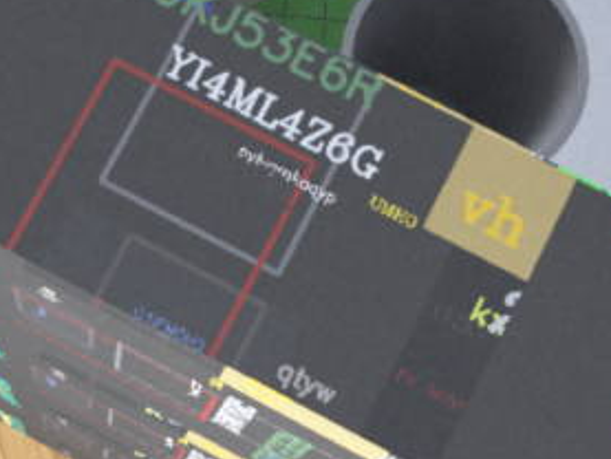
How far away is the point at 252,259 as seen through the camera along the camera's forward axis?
9.71 inches

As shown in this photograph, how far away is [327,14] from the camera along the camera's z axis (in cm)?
57.8

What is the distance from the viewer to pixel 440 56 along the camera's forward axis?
55.0 centimetres

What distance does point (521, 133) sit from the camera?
52.5 cm

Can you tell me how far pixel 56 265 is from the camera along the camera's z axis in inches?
9.56

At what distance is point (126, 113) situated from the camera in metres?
0.249

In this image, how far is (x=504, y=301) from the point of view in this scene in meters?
0.250
